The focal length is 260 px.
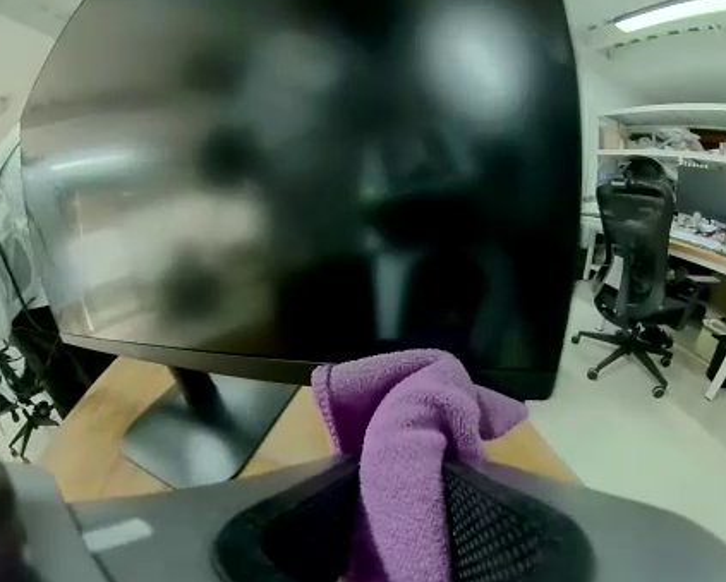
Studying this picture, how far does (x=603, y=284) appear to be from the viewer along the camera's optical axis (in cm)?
89.2

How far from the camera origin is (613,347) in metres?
1.143

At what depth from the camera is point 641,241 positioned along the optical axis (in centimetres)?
69.1

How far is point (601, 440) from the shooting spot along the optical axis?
0.671 m

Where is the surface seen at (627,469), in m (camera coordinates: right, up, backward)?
(0.972, -0.644, -0.516)

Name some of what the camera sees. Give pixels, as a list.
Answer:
- monitor (311, 138)
- purple cloth (402, 500)

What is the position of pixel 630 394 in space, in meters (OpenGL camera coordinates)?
(1.317, -0.471, -0.807)

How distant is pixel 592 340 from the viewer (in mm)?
1258

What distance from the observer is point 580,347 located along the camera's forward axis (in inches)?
48.33

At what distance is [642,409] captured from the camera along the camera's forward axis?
70.5cm

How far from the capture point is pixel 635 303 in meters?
0.729
